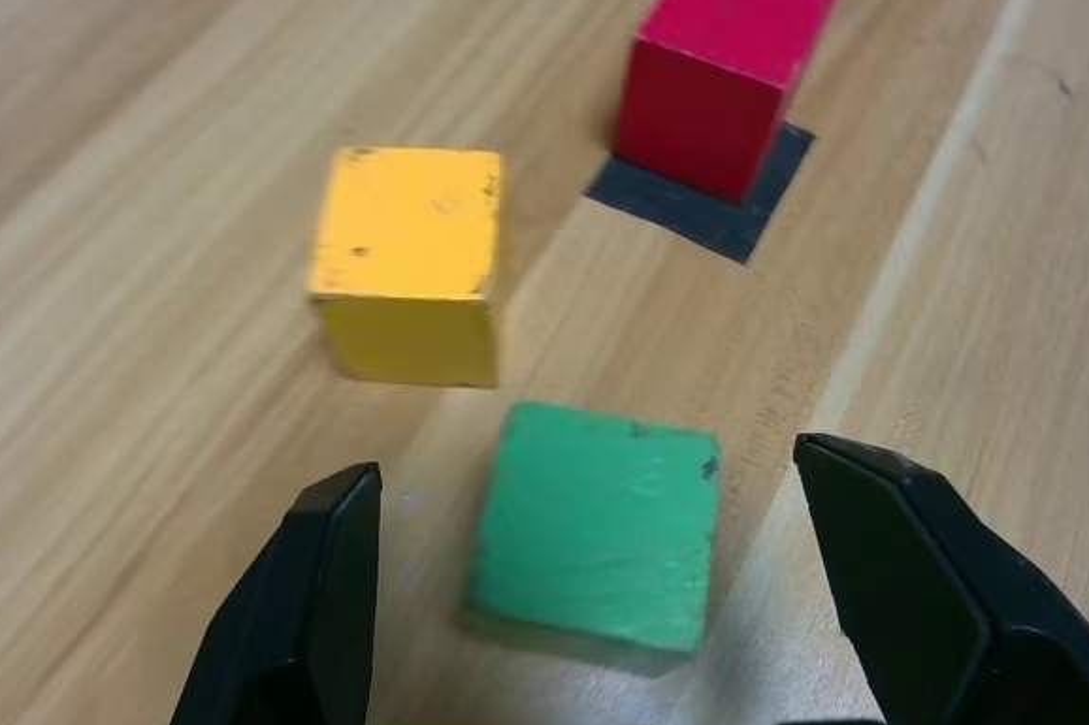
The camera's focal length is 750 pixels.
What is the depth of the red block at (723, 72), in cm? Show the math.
True size: about 3.9 cm
Opposite edges: (637, 36), (790, 100)
Size in the image = sqrt((790 - 637)^2 + (100 - 36)^2) = 166 px
Distance from the camera = focal length * true size / size in the image = 750 * 3.9 / 166 = 17.6 cm
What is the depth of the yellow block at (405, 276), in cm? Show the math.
True size: about 5.2 cm
Opposite edges: (402, 381), (409, 149)
Size in the image = sqrt((409 - 402)^2 + (381 - 149)^2) = 232 px
Distance from the camera = focal length * true size / size in the image = 750 * 5.2 / 232 = 16.8 cm
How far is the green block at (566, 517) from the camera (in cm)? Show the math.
True size: about 3.9 cm
Opposite edges: (487, 502), (711, 547)
Size in the image = sqrt((711 - 487)^2 + (547 - 502)^2) = 228 px
Distance from the camera = focal length * true size / size in the image = 750 * 3.9 / 228 = 12.8 cm
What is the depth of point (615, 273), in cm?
19.4
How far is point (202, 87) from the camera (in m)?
0.217
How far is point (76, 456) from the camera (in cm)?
17.0
